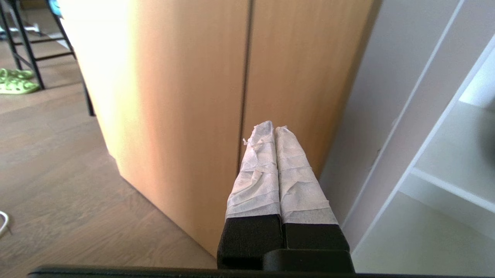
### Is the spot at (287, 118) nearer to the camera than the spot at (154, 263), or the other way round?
spot at (287, 118)

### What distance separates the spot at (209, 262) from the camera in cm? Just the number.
84.8

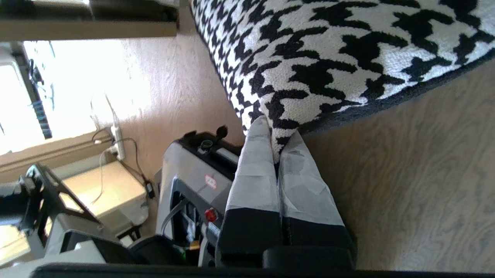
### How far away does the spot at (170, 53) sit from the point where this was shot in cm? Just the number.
89.2

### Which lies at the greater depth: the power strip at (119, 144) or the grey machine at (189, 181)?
power strip

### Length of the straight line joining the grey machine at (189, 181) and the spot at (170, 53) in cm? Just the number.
55.5

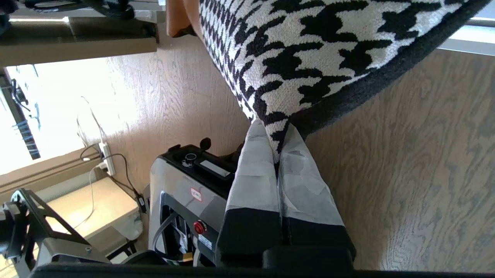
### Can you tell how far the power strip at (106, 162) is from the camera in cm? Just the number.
149.5

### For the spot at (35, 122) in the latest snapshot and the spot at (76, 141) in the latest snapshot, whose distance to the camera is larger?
spot at (35, 122) in the latest snapshot

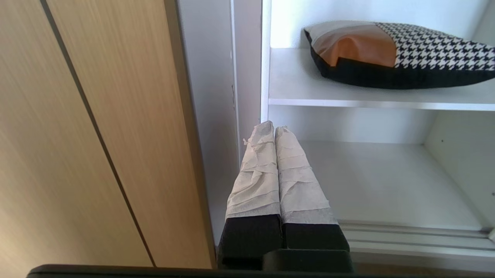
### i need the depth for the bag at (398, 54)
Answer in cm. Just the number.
59.9

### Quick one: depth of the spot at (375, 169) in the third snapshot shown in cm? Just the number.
50.4

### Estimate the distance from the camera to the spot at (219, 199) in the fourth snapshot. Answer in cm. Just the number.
69.8

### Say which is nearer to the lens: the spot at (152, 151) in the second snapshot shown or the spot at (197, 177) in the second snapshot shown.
spot at (197, 177) in the second snapshot shown

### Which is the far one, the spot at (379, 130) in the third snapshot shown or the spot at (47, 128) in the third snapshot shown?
spot at (47, 128) in the third snapshot shown

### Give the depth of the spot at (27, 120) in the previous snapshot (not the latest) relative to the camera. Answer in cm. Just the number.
277.0

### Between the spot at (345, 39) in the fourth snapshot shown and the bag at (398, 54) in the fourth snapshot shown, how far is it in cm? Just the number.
12.9

